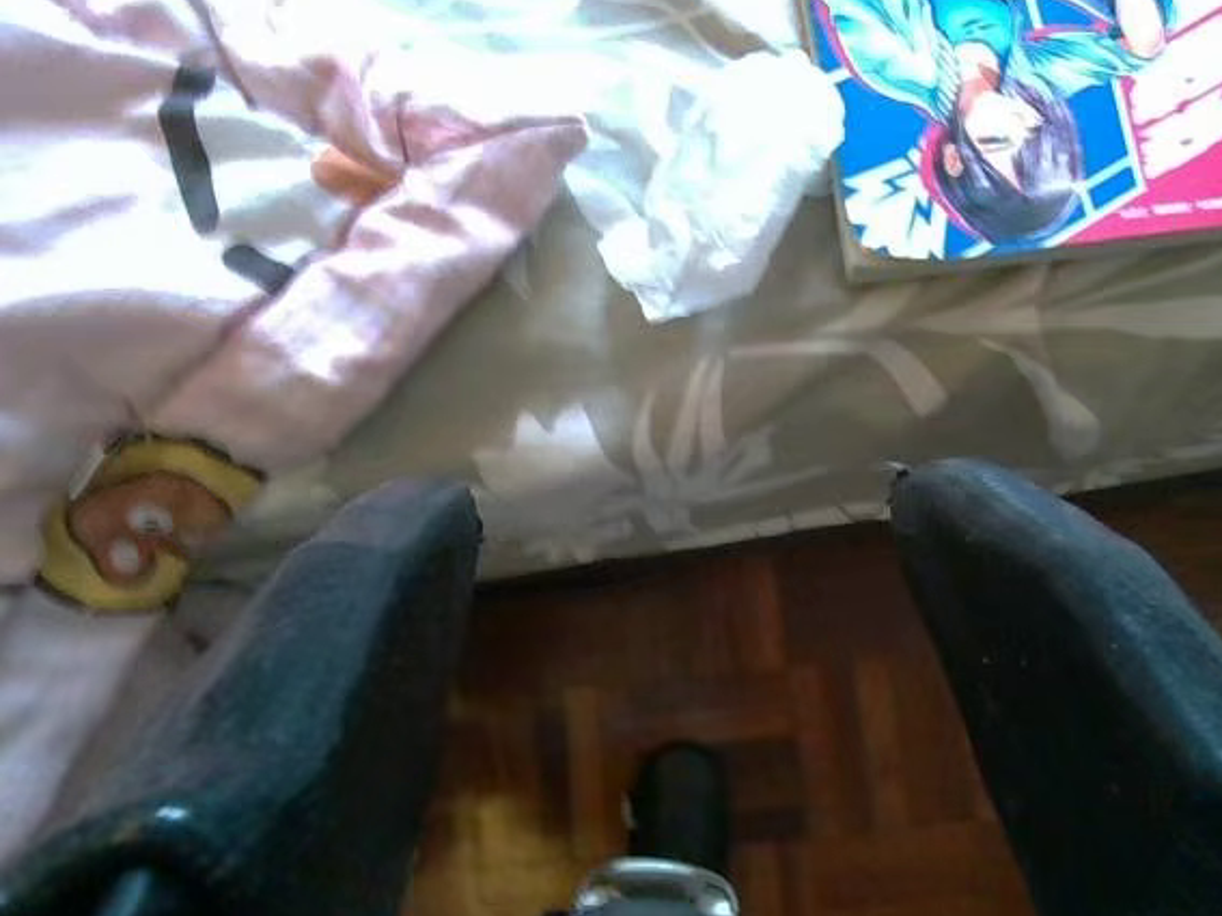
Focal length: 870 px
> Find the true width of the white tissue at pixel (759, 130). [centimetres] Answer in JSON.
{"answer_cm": 4.4}
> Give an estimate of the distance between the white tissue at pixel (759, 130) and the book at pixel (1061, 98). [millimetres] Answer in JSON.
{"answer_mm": 92}
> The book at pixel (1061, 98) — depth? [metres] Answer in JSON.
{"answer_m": 0.259}
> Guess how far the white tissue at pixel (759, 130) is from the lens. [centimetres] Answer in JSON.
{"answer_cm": 26.6}
